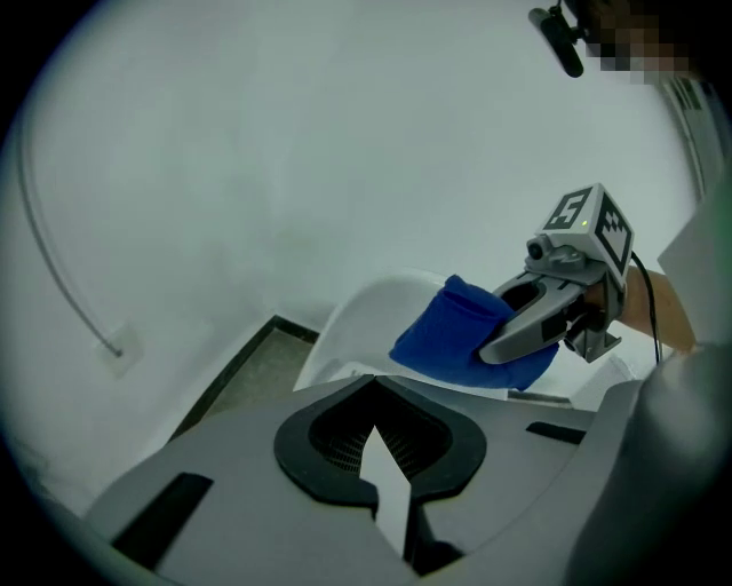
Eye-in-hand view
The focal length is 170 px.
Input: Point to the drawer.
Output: I can't tell, because I don't see any drawer.
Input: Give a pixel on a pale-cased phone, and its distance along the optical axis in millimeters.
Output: I can't see the pale-cased phone here.
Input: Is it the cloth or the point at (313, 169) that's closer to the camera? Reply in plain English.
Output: It's the cloth.
